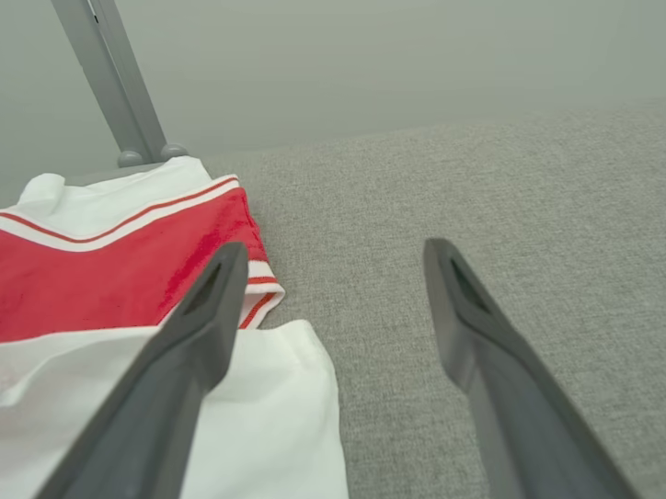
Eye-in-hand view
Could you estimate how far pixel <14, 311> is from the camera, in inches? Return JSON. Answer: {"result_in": 8.2}
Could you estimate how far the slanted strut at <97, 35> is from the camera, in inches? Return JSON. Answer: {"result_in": 21.2}
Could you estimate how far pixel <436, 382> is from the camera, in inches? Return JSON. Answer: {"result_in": 6.8}
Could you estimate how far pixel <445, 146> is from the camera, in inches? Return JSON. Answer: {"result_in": 12.3}
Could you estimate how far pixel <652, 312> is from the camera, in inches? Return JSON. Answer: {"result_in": 7.4}
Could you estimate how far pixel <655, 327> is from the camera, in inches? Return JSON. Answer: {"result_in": 7.2}
